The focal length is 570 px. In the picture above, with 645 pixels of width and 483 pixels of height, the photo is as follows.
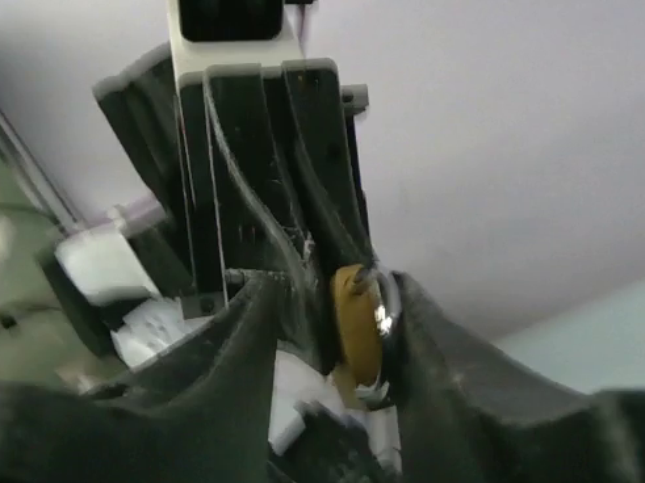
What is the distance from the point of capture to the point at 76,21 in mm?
671

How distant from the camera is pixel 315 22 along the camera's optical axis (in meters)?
0.653

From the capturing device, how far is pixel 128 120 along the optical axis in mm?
294

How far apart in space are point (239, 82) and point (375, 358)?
0.378 ft

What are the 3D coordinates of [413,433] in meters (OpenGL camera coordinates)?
(0.017, -0.035, -0.104)

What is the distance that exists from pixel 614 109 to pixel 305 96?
23.23 inches

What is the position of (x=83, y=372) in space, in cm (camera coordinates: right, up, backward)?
(-32.6, -17.7, -78.1)

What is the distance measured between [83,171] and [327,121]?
2.048ft

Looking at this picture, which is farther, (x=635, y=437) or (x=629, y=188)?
(x=629, y=188)

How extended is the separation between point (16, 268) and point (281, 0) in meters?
0.680

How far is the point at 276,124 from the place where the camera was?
19.9cm

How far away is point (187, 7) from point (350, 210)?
0.350 feet

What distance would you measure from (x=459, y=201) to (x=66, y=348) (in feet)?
1.875

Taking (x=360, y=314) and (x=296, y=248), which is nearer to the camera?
(x=360, y=314)

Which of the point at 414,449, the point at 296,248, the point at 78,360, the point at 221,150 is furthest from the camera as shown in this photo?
the point at 78,360

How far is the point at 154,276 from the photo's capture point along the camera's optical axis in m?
0.361

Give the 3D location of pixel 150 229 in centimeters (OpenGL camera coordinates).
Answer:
(-10.1, 0.8, -33.5)

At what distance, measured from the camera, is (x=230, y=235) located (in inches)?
8.12

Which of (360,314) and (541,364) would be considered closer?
(360,314)

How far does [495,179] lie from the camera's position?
70.3 centimetres

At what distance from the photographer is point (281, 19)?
229 mm

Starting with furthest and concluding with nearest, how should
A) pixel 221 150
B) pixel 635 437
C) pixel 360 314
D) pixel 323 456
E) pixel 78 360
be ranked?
pixel 78 360 > pixel 323 456 > pixel 221 150 > pixel 360 314 > pixel 635 437

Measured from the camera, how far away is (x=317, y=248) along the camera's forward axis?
16.6 cm
